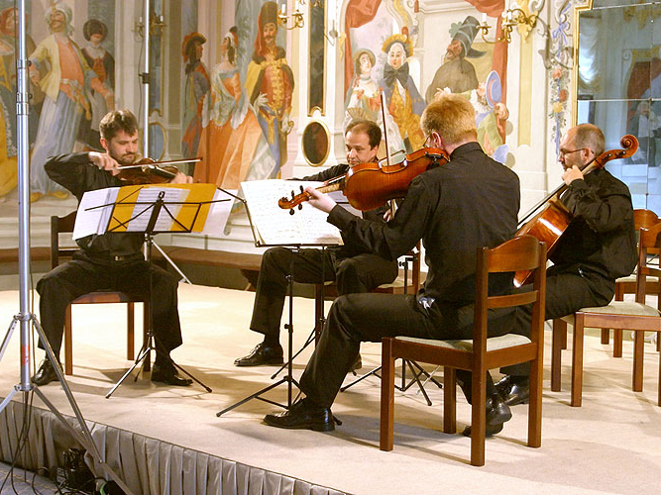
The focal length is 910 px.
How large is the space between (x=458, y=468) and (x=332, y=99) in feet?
17.3

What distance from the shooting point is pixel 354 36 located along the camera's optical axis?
26.4 ft

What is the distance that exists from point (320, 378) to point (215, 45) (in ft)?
20.4

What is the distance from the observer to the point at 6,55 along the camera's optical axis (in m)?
8.64

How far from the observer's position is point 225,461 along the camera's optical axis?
3506mm

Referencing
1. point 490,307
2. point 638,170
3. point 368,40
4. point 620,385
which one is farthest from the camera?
point 368,40

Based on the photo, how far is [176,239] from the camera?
31.9ft

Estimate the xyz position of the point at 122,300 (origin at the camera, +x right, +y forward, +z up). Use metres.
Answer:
(-1.12, 4.91, -0.28)

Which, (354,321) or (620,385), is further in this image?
(620,385)

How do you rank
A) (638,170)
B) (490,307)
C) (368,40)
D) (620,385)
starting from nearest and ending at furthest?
(490,307) < (620,385) < (638,170) < (368,40)

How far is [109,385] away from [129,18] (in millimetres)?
5650

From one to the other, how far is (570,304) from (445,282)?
3.55 ft

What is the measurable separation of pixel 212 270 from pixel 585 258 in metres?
5.04

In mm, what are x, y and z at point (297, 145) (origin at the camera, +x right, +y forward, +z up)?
(-308, 8588, 965)

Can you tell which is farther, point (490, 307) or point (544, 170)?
point (544, 170)

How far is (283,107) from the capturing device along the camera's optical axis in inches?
344

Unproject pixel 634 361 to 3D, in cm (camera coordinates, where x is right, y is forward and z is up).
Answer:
(158, 474, -60)

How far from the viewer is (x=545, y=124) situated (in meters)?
6.82

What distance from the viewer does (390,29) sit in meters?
7.79

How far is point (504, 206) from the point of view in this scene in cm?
368

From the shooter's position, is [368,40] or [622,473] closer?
[622,473]

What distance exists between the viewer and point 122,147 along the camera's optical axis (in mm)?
5046

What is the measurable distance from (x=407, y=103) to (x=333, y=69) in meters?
0.88
